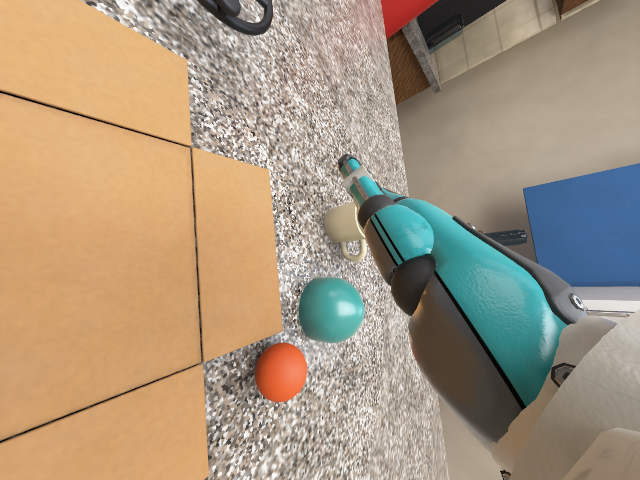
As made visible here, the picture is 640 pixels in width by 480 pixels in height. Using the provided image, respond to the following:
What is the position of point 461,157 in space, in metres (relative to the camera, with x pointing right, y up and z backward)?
(1.326, 0.773, -2.112)

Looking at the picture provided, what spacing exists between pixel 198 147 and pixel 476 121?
2.56 m

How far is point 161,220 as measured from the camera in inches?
8.27

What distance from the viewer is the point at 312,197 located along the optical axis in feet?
1.29

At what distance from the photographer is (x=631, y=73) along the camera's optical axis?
1.49 metres

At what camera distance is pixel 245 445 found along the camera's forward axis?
0.812 ft

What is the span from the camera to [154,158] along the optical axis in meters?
0.21

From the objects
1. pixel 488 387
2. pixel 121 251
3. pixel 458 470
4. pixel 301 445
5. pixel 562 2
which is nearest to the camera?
pixel 488 387

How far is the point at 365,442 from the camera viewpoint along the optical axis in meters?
0.41

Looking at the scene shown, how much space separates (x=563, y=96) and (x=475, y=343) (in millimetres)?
2675

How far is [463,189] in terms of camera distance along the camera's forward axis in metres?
2.10

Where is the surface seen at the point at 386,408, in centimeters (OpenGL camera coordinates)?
(14.2, -36.1, -48.2)

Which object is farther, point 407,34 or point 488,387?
point 407,34

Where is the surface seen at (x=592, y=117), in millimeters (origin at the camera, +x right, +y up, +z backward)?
(1932, 868, -1598)

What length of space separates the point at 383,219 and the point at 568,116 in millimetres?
2595

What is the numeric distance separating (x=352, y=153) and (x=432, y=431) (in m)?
0.81

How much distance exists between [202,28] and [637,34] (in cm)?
274.9

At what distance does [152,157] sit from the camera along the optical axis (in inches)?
8.34

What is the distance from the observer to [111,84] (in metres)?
0.19

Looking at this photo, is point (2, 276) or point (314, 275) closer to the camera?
point (2, 276)

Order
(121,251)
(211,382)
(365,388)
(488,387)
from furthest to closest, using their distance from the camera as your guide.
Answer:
(365,388) → (211,382) → (121,251) → (488,387)

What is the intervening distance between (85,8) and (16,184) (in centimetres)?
16.0

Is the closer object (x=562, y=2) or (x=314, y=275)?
(x=314, y=275)
